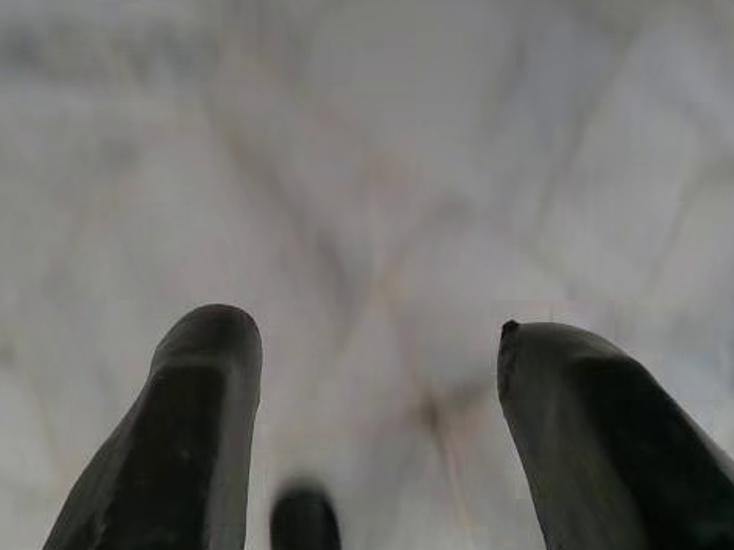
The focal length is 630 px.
Along the camera's viewing axis, point (429, 279) is 73 centimetres out.
From the lens, point (137, 110) is about 76 centimetres away.
From the lens, point (25, 144) is about 74 centimetres away.
Comparing point (336, 343) with point (578, 185), the nearer to the camera is point (336, 343).
Seen from the camera, point (434, 106) lies at a depth of 82 centimetres.
